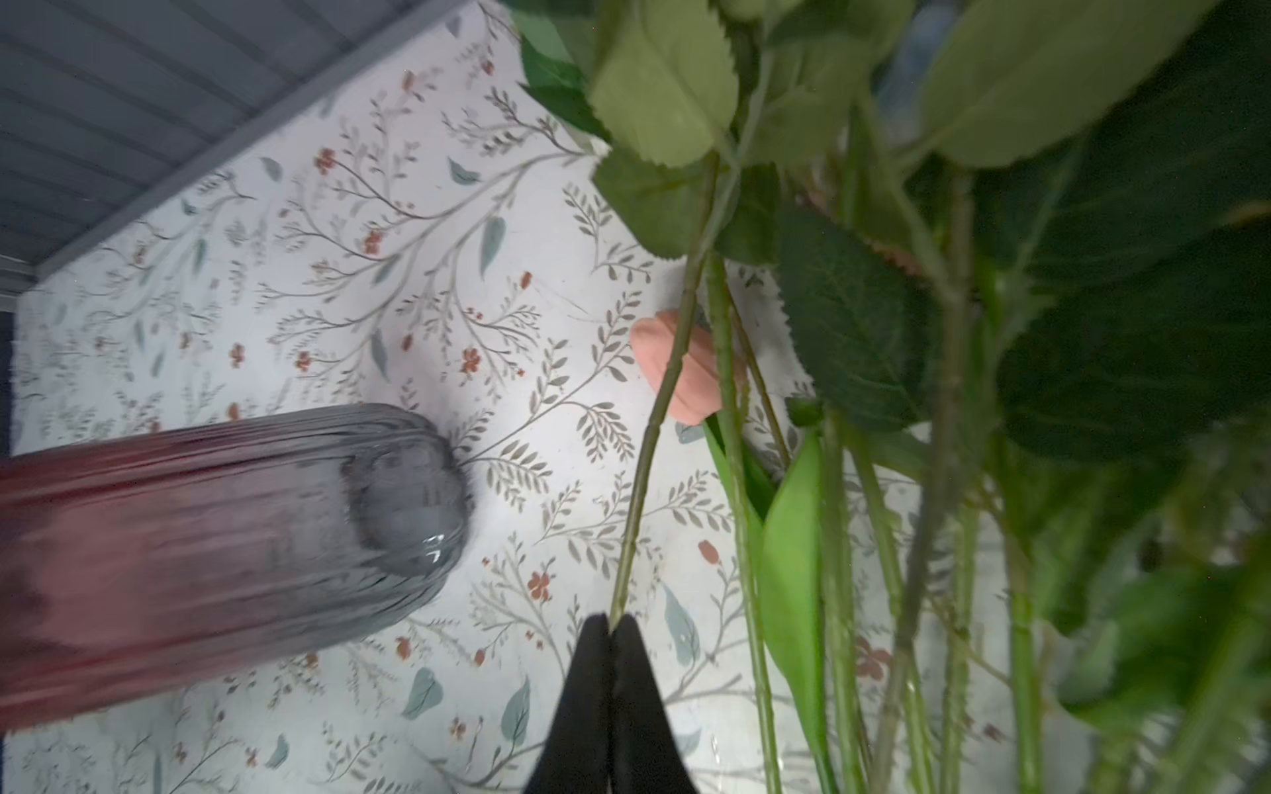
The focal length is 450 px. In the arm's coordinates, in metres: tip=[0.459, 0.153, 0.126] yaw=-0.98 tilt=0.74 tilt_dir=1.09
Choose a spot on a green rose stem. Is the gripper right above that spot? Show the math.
Green rose stem: pixel (836, 621)
Where the gripper would land: (704, 553)
Offset right in the picture ≈ 0.047 m
Offset up in the picture ≈ -0.012 m
Picture right, in the arm's axes = (cos(yaw), sin(yaw)) = (cos(-0.98), sin(-0.98)) = (0.557, -0.830)
Picture up, in the arm's axes = (-sin(yaw), cos(yaw)) = (0.830, 0.557)
Move = offset right * picture right + offset up * picture up = 0.047 * (0.557, -0.830) + (-0.012) * (0.830, 0.557) = (0.016, -0.046) m
New position = tip + move = (0.459, 0.153) + (0.016, -0.046) = (0.475, 0.107) m
Length of the move = sqrt(0.016^2 + (-0.046)^2) = 0.049 m
Lined up (within 0.02 m)? 0.049 >= 0.02, so no
